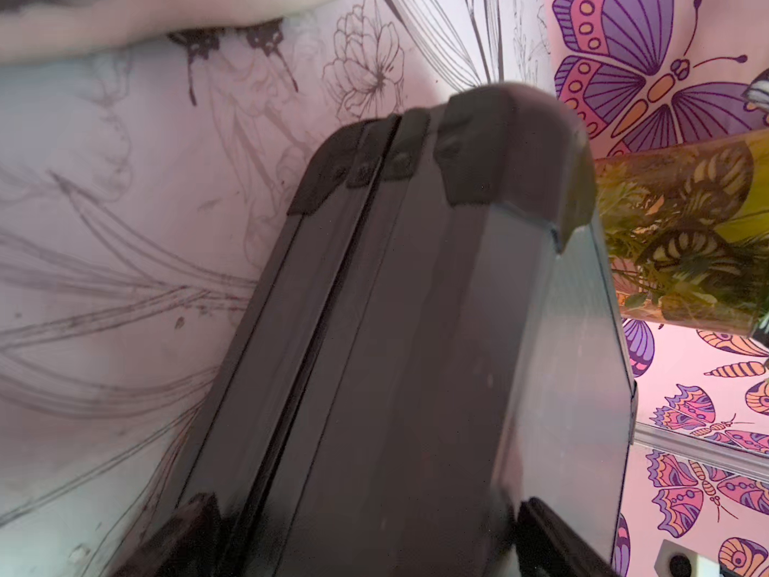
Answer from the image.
The separation between the fingertips and the dark corner cap at (493, 171) measures 9.2 centimetres.
